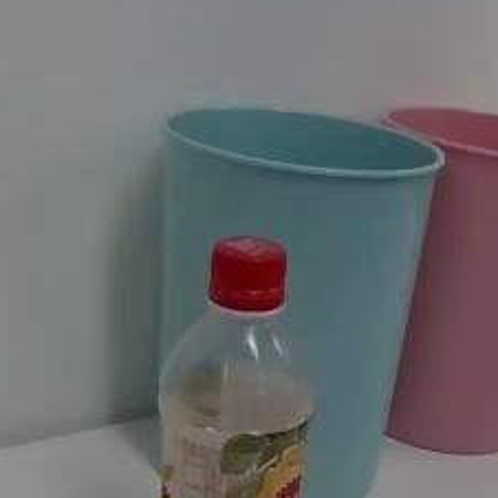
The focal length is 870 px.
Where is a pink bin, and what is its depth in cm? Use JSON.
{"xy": [490, 274], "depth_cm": 57.5}
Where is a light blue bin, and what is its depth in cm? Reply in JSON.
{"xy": [305, 296], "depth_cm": 46.9}
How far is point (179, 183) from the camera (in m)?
0.467
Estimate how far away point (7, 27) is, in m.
0.468
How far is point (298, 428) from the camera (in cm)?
36.7
